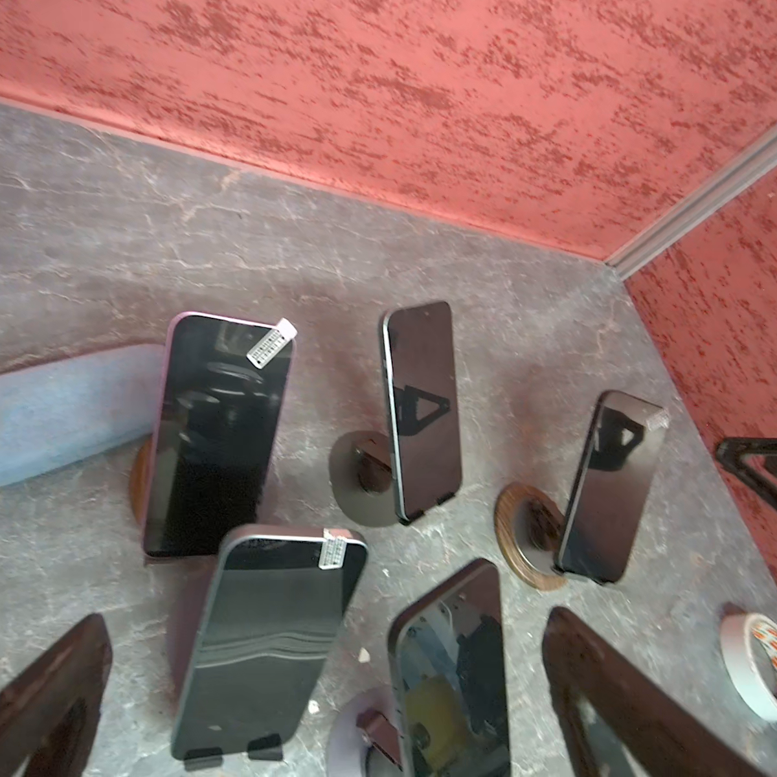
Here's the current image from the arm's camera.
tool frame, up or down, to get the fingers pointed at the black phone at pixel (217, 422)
down
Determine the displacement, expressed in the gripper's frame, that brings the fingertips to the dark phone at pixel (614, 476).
243 mm right / 139 mm down / 230 mm forward
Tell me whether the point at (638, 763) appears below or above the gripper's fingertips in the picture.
below
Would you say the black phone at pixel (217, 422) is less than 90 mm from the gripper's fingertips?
no
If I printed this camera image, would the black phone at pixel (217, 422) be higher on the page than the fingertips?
yes
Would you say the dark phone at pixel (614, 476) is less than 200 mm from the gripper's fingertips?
no
